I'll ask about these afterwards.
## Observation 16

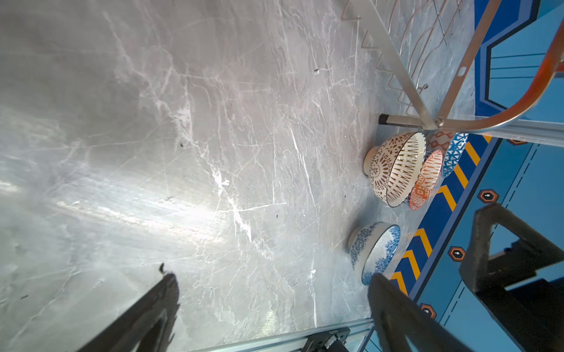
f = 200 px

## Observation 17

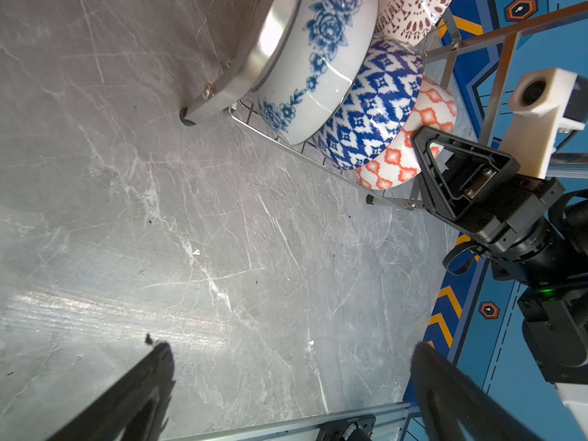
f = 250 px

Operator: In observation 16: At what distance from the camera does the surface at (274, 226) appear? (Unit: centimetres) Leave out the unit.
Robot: 25.8
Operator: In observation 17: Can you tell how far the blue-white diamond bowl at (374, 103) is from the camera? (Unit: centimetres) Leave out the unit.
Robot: 18.6
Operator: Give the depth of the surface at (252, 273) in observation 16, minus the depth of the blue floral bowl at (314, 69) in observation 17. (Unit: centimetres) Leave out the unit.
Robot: 11.7
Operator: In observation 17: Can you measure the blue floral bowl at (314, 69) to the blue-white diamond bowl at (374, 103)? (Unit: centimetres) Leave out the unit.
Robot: 6.3
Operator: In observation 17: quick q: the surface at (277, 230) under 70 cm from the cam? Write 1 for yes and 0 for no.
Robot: 1
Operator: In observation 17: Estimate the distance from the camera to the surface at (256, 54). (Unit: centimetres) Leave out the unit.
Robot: 12.6
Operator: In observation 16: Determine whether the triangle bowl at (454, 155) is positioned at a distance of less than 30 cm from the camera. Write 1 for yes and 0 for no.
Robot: 0
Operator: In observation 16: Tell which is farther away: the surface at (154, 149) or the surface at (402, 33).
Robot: surface at (402, 33)
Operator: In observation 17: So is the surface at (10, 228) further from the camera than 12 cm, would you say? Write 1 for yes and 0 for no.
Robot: 1
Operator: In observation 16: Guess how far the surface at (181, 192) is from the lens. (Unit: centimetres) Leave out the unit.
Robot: 17.8
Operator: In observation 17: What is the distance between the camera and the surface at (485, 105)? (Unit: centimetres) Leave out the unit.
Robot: 61.9
